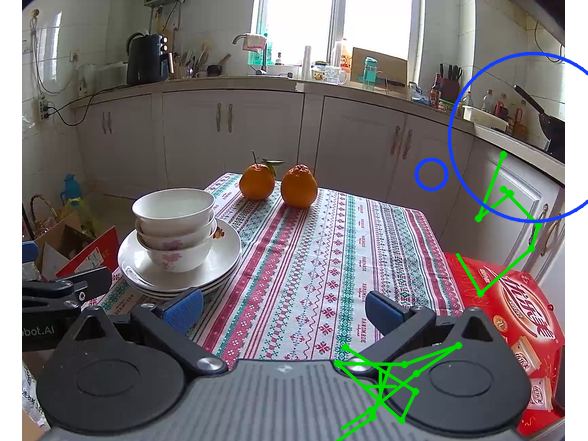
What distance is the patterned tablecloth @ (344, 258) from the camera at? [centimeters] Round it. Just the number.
42
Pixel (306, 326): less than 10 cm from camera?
Nope.
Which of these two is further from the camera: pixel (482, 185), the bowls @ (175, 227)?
pixel (482, 185)
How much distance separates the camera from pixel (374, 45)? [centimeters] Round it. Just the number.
123
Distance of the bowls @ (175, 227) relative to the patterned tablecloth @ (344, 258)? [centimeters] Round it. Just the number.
28
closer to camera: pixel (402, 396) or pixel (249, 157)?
pixel (402, 396)
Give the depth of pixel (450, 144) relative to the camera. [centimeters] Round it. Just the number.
95
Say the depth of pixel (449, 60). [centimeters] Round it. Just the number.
107
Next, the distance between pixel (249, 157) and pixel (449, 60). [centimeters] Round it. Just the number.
143
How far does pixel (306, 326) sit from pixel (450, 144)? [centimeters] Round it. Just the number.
113
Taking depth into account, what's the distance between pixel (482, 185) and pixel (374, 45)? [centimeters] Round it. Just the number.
111
